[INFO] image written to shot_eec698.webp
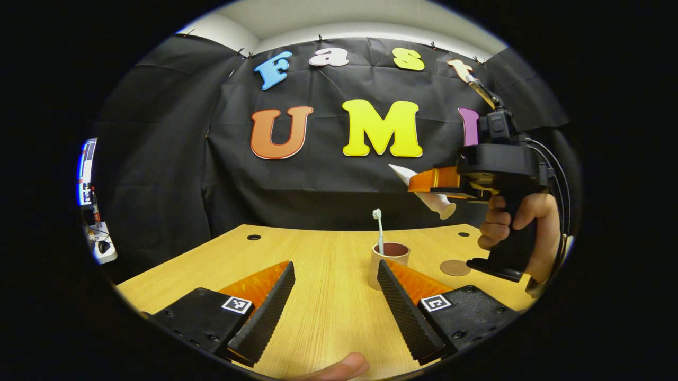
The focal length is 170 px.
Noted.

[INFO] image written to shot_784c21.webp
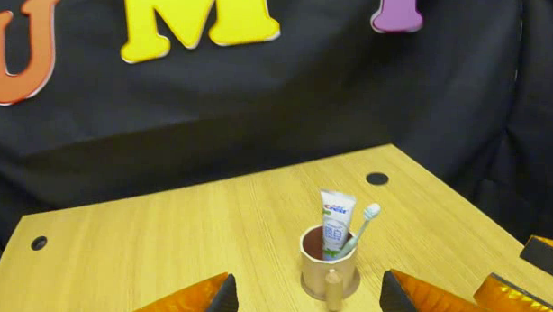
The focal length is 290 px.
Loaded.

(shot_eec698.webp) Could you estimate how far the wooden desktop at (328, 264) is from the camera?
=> From where the picture was taken, the wooden desktop at (328, 264) is about 374mm away.
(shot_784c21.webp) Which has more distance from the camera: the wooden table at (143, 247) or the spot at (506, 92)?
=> In terms of distance to the camera, between the spot at (506, 92) and the wooden table at (143, 247) the larger belongs to the spot at (506, 92).
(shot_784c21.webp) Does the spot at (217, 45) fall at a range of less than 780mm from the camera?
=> yes
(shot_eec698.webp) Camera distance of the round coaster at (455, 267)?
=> Measured from the camera, the round coaster at (455, 267) is 301mm away.
